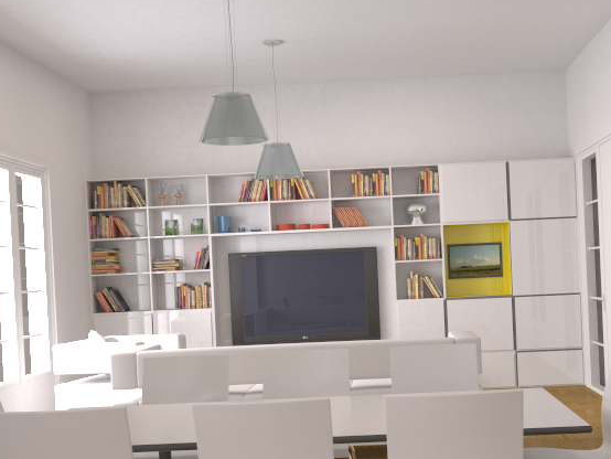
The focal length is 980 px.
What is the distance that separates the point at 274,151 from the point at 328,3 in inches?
62.1

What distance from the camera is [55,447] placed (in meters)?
3.40

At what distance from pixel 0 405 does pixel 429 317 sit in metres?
6.49

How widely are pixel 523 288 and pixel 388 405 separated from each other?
295 inches

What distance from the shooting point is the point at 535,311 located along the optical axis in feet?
34.3

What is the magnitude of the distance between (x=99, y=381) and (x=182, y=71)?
3477 mm

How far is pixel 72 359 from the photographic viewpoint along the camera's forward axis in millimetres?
8443

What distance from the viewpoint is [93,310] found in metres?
10.9

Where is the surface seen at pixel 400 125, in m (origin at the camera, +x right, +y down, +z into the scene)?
(1.08, -1.17, 11.07)

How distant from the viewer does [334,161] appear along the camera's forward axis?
11.1 meters

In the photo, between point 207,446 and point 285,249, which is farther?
point 285,249

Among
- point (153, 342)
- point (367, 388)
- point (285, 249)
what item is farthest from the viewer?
point (285, 249)

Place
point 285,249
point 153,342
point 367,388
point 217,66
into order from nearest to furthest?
point 367,388 → point 153,342 → point 217,66 → point 285,249

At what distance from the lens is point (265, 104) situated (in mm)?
11215

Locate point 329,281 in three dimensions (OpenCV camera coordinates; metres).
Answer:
(0.27, 0.59, 10.90)

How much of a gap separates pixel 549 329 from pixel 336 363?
5.69 metres

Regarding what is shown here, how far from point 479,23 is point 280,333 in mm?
4137

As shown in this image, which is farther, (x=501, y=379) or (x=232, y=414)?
(x=501, y=379)

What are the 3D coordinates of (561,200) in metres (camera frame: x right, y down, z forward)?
(2.79, -0.32, 10.49)

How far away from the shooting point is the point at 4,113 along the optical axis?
8833 millimetres

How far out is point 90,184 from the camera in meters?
11.1

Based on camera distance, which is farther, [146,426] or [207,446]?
[146,426]

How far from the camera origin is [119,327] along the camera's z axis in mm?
10869
